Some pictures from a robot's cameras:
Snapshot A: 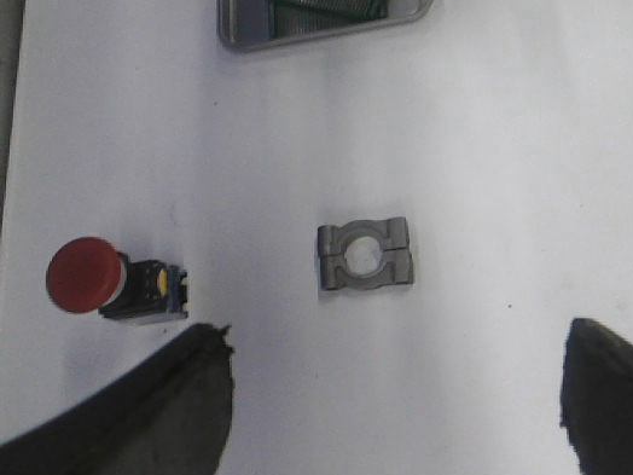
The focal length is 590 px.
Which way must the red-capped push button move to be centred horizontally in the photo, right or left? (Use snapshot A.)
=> right
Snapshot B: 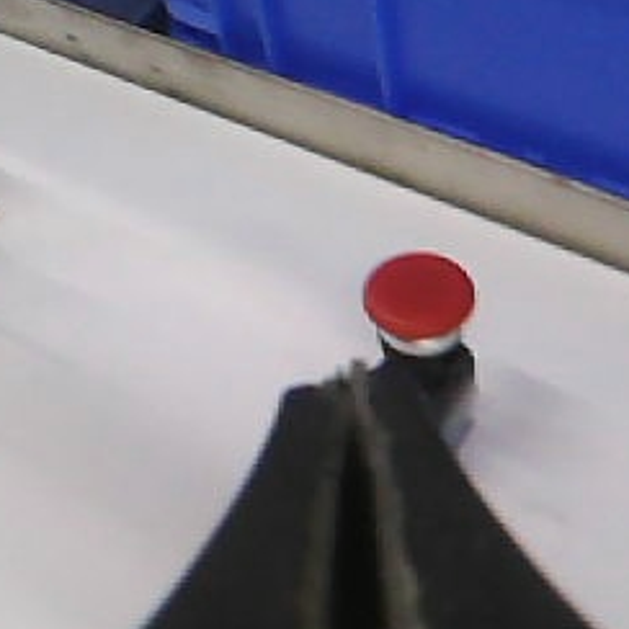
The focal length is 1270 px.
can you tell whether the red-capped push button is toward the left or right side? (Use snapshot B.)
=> right
